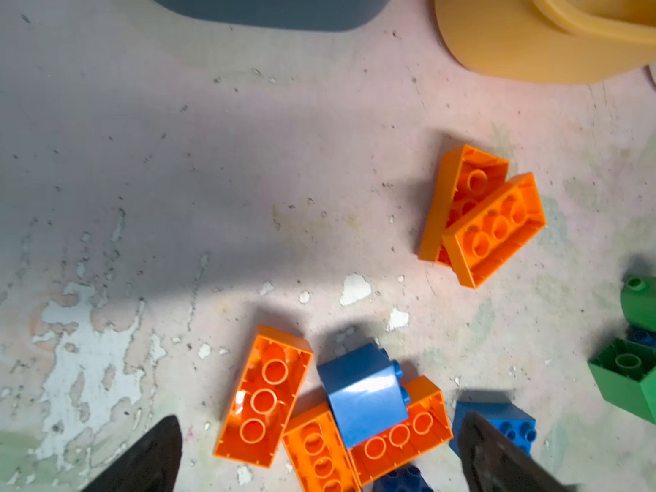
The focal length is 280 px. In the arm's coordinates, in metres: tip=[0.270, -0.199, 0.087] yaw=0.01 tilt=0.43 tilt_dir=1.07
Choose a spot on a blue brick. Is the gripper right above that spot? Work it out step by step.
Blue brick: at (367, 395)
Where the gripper would land: (291, 349)
Error right in the picture ≈ 0.038 m
Error up in the picture ≈ -0.022 m
Picture right, in the arm's axes = (cos(yaw), sin(yaw)) = (cos(0.01), sin(0.01)) = (1.000, 0.010)
Picture up, in the arm's axes = (-sin(yaw), cos(yaw)) = (-0.010, 1.000)
Move = error right × picture right + error up × picture up = 0.038 × (1.000, 0.010) + (-0.022) × (-0.010, 1.000) = (0.038, -0.022) m
Target = tip + move = (0.270, -0.199) + (0.038, -0.022) = (0.308, -0.221) m
Distance to move = √(0.038² + (-0.022)²) = 0.044 m
Lined up (within 0.02 m)? 0.044 ≥ 0.02, so no
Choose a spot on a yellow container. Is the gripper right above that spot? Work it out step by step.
Yellow container: at (530, 33)
Where the gripper would land: (291, 349)
Error right in the picture ≈ 0.104 m
Error up in the picture ≈ 0.142 m
Picture right, in the arm's axes = (cos(yaw), sin(yaw)) = (cos(0.01), sin(0.01)) = (1.000, 0.010)
Picture up, in the arm's axes = (-sin(yaw), cos(yaw)) = (-0.010, 1.000)
Move = error right × picture right + error up × picture up = 0.104 × (1.000, 0.010) + 0.142 × (-0.010, 1.000) = (0.103, 0.143) m
Target = tip + move = (0.270, -0.199) + (0.103, 0.143) = (0.373, -0.056) m
Distance to move = √(0.103² + 0.143²) = 0.176 m
Lined up (within 0.02 m)? 0.176 ≥ 0.02, so no
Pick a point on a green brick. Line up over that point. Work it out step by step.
Green brick: at (635, 371)
Where the gripper would land: (291, 349)
Error right in the picture ≈ 0.247 m
Error up in the picture ≈ -0.034 m
Picture right, in the arm's axes = (cos(yaw), sin(yaw)) = (cos(0.01), sin(0.01)) = (1.000, 0.010)
Picture up, in the arm's axes = (-sin(yaw), cos(yaw)) = (-0.010, 1.000)
Move = error right × picture right + error up × picture up = 0.247 × (1.000, 0.010) + (-0.034) × (-0.010, 1.000) = (0.247, -0.032) m
Target = tip + move = (0.270, -0.199) + (0.247, -0.032) = (0.517, -0.231) m
Distance to move = √(0.247² + (-0.032)²) = 0.249 m
Lined up before the move (within 0.02 m)? 0.249 ≥ 0.02, so no
